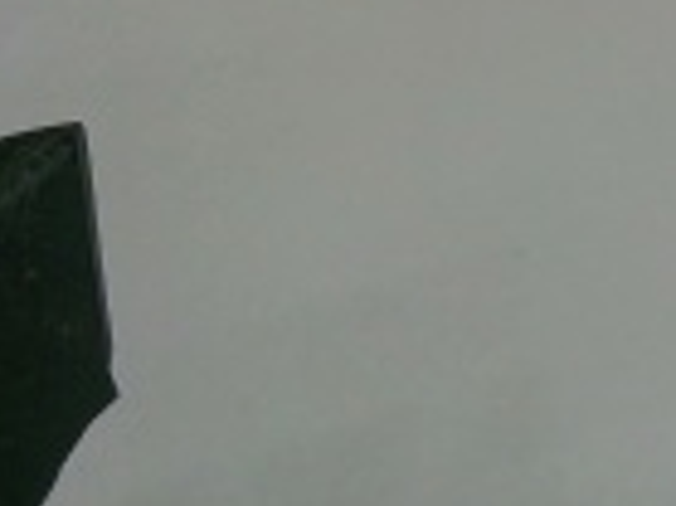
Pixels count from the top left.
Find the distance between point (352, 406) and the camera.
Approx. 8.1in.
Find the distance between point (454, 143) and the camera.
Approx. 9.9in.
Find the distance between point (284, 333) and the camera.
Approx. 8.6in.
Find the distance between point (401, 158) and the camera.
Approx. 9.8in.
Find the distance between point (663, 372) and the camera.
Approx. 7.9in.
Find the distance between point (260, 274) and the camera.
Approx. 9.1in.
